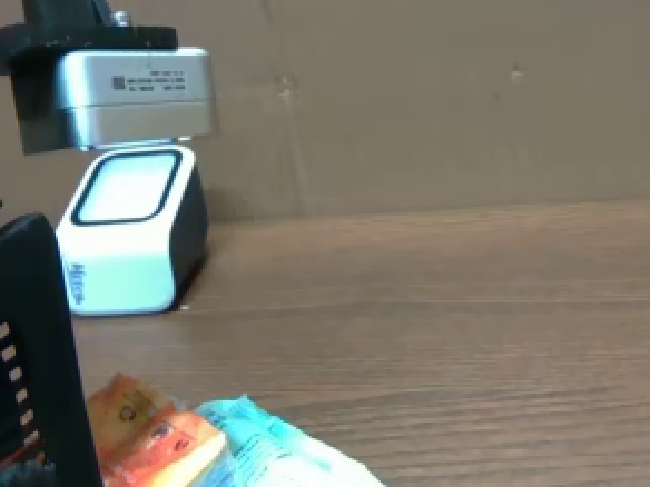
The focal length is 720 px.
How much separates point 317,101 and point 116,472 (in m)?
0.46

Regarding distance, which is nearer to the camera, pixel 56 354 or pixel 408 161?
pixel 56 354

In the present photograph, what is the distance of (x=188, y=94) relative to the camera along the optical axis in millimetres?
199

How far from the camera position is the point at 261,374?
44.9 centimetres

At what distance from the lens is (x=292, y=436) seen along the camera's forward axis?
0.23 meters

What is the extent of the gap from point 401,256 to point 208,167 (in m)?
0.21

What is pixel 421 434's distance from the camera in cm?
37.6

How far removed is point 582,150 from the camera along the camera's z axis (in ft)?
1.92

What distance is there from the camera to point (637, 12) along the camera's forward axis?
531 millimetres

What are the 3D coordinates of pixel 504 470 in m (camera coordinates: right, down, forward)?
(0.087, 0.110, 0.343)

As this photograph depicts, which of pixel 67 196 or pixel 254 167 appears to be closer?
pixel 254 167

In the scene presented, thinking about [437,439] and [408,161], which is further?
[408,161]

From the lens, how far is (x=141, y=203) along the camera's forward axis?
0.55m

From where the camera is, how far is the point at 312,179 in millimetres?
648

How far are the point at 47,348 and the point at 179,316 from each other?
1.228 ft

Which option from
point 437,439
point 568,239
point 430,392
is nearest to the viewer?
point 437,439

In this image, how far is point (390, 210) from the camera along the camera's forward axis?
2.120 feet

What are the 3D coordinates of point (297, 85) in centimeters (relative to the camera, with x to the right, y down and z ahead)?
(-2.2, -13.3, 61.4)

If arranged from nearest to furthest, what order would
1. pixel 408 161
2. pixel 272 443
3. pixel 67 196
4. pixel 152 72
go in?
pixel 152 72, pixel 272 443, pixel 408 161, pixel 67 196

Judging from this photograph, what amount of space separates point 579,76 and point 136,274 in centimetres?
37.2

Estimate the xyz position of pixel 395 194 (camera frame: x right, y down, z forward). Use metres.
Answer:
(0.064, -0.043, 0.639)

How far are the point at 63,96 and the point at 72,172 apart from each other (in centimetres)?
54.1

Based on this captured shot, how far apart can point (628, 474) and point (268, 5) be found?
1.451 ft
